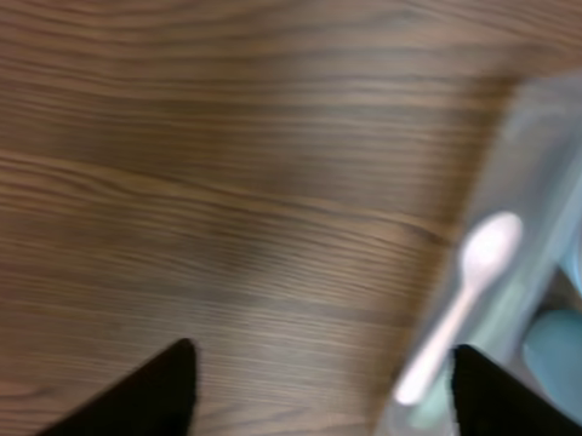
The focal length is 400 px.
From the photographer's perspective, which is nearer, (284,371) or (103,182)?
(103,182)

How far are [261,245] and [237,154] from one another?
0.060 meters

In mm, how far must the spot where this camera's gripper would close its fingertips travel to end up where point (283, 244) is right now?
165

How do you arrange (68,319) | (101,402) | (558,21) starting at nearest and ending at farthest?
(101,402) → (558,21) → (68,319)

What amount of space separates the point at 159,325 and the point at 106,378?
5.8 cm

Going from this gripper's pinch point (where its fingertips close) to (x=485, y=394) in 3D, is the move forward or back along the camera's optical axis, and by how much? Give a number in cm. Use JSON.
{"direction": "back", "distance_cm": 2.3}

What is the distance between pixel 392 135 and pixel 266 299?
13.6 cm

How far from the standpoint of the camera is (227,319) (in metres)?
0.274

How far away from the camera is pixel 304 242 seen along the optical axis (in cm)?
25.8

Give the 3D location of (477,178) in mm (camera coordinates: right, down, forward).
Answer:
(121, -26, 246)

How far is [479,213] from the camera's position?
0.253 meters

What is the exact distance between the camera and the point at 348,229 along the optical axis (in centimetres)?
25.6

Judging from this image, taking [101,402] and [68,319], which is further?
[68,319]

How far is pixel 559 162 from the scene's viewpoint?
24.1cm

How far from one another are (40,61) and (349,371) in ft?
0.902

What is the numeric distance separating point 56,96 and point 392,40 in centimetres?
19.2

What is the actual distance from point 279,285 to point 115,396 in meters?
0.201

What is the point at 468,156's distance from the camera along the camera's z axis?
0.794 feet

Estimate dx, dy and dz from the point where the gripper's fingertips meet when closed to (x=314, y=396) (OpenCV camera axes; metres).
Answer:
(0.010, 0.101, 0.200)

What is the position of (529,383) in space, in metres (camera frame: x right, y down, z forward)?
(0.188, 0.131, 0.291)

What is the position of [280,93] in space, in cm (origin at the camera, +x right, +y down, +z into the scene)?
(-0.5, -7.2, 23.1)

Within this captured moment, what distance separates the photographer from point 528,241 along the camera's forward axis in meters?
0.258

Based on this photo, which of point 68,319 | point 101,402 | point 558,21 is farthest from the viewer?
point 68,319

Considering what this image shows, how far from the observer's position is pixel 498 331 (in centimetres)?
27.9

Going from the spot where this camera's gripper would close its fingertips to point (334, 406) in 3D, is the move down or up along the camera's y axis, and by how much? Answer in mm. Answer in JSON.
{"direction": "down", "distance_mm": 110}

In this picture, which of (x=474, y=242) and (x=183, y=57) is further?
(x=474, y=242)

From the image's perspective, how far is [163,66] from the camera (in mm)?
226
